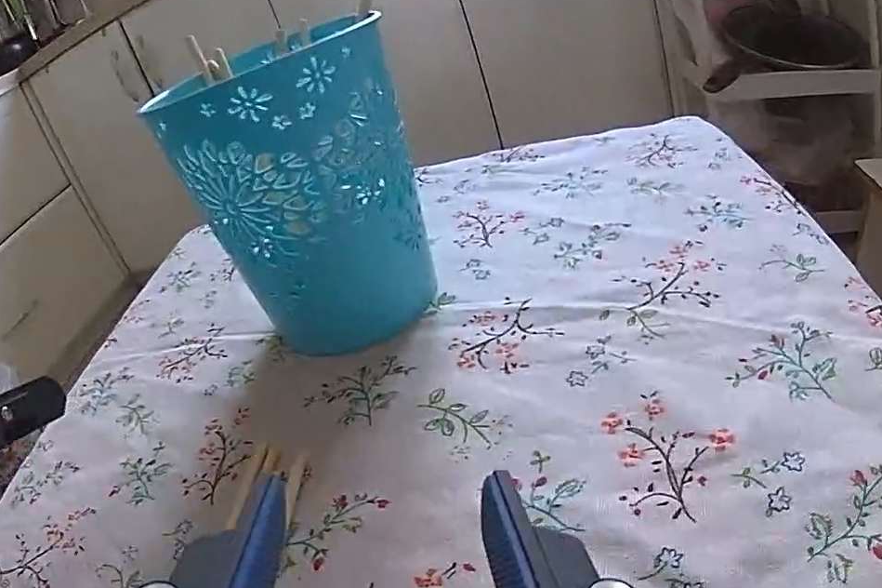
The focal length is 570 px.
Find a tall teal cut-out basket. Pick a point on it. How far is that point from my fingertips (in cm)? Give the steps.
Where the fingertips would meet: pixel (390, 506), depth ≈ 12.9 cm
Tall teal cut-out basket: pixel (294, 160), depth ≈ 23.8 cm
Forward = object depth - fingertip depth = 23.8 - 12.9 = 10.9 cm
Right of the fingertips ≈ -4.1 cm
Down from the fingertips ≈ -11.8 cm
Distance = sqrt(forward^2 + right^2 + down^2) = sqrt(10.9^2 + (-4.1)^2 + (-11.8)^2) = 16.6 cm
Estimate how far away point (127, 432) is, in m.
0.32
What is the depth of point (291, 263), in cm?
27.4
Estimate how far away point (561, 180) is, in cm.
38.7
